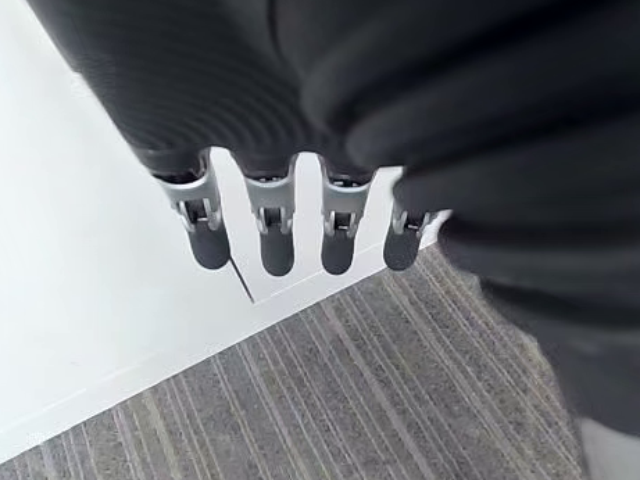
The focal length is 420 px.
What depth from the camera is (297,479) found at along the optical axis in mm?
499

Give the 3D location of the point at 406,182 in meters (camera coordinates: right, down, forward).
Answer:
(0.014, -0.009, 0.067)

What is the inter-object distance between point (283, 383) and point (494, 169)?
0.548m

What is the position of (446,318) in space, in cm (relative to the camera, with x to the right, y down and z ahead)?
(18.2, 11.2, 58.4)

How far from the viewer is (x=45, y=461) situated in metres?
0.535

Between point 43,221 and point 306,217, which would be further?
point 306,217

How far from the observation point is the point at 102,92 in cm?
8.3

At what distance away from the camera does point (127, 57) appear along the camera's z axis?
0.068m

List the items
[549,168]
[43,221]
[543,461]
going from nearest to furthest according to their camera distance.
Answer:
[549,168]
[43,221]
[543,461]

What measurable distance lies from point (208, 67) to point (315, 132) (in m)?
0.022

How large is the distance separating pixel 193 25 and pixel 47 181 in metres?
0.342

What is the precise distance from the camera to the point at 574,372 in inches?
2.63

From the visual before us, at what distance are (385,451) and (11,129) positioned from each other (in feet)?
1.597

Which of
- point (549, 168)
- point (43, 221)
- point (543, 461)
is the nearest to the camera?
point (549, 168)

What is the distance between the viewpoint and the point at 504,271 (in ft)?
0.212

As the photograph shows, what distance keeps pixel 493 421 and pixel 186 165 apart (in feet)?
1.741

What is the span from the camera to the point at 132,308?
0.517 metres

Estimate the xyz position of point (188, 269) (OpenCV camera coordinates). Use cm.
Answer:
(-15.5, 3.6, 51.0)

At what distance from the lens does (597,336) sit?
0.194ft

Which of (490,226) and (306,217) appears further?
(306,217)

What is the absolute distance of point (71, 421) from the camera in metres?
0.558

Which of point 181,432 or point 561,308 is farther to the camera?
point 181,432

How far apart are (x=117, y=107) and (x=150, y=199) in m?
0.333
